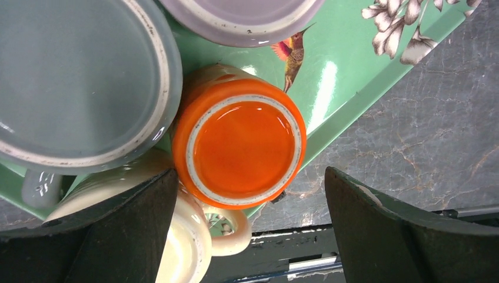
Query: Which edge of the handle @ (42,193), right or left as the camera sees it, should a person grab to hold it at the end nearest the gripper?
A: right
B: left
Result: A
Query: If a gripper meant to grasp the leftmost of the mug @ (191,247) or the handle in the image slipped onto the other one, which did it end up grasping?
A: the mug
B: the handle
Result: A
